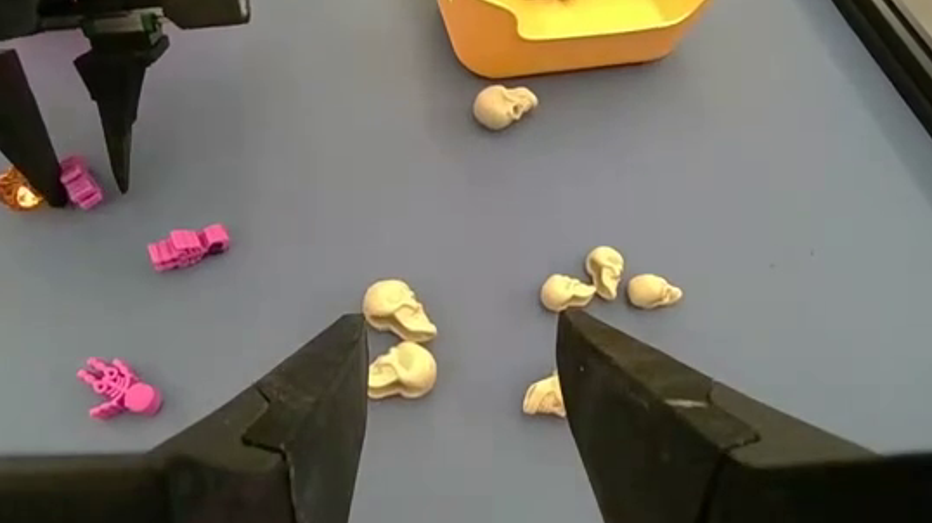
1. Tell me whether the orange tray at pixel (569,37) is left or right of the end effector.
right
2. Please report the distance between the fingertips and the pink skeleton at pixel (115,381).
about 0.176 meters
3. How much farther forward along the approach axis is the orange tray than the fingertips?
about 0.216 meters
